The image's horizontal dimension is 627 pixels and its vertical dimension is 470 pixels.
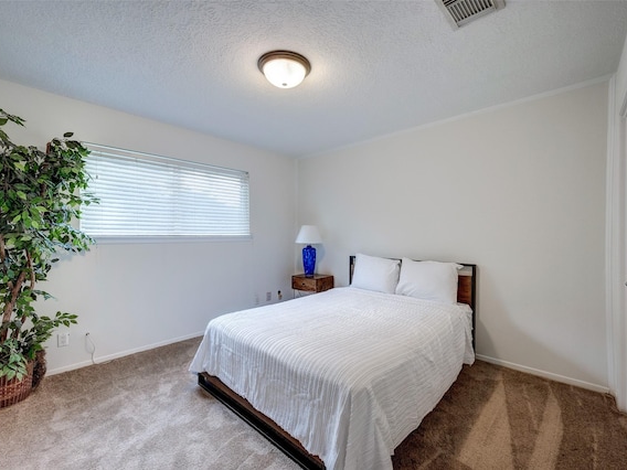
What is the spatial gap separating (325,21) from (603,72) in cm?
217

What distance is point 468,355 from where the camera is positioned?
247 centimetres

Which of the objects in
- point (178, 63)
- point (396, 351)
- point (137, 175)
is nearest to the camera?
point (396, 351)

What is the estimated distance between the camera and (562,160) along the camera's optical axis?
2.34 meters

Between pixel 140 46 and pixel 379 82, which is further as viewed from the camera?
pixel 379 82

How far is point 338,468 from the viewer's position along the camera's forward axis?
1.30 metres

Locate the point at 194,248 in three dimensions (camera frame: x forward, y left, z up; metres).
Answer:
(3.51, 1.45, -0.17)

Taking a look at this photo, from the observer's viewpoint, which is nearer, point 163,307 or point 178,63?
point 178,63

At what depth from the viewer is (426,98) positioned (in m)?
2.56

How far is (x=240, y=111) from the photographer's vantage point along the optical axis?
2.87 metres

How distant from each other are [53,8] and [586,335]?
4.22m

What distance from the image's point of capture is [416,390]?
1648mm

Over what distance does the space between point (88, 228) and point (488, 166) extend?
3.92 m

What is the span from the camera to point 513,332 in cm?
258

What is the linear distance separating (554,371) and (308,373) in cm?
230

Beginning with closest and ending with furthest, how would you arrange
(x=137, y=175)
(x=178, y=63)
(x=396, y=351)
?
(x=396, y=351) < (x=178, y=63) < (x=137, y=175)

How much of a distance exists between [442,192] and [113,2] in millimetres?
2998

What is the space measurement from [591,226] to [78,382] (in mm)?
4405

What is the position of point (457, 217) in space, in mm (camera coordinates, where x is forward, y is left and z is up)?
(2933, -1510, 179)

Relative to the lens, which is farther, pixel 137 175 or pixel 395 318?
pixel 137 175

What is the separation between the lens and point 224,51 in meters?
1.91

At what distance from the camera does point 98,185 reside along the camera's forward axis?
2827 mm

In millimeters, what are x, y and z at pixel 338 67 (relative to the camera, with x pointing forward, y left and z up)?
(2086, -185, 1235)
